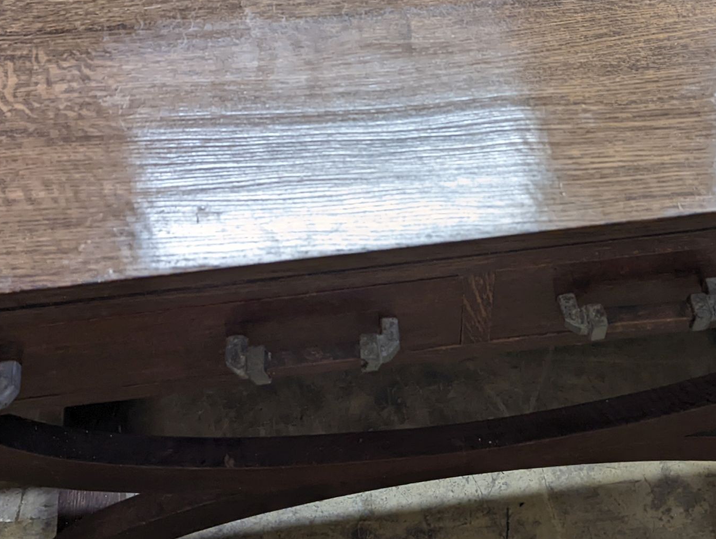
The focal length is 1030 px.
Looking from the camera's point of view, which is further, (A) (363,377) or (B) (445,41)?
(A) (363,377)

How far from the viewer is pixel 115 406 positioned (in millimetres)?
1636

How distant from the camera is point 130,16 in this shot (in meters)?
0.98

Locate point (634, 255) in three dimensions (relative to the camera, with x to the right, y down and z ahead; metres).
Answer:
(0.24, -0.01, 0.89)

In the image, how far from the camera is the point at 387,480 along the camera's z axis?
1396 millimetres

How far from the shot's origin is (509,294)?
3.07 feet

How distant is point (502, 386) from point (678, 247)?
0.97 m

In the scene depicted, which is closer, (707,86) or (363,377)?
(707,86)

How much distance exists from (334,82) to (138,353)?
308 millimetres

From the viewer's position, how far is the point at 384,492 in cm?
175

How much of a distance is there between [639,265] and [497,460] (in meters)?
0.48

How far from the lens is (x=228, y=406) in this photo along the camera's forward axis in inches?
72.7

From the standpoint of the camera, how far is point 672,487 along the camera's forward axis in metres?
1.71

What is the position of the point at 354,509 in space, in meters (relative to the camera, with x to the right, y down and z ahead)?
(0.00, 0.39, 1.73)

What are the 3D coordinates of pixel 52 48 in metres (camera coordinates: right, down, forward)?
(-0.28, -0.20, 0.96)

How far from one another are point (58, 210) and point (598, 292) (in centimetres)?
48

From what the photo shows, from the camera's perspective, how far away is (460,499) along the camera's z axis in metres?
1.73

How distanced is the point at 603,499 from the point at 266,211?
41.9 inches

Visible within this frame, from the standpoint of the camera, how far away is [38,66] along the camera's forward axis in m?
0.95

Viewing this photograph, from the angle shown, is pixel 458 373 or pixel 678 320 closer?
pixel 678 320

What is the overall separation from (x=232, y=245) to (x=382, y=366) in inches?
8.3
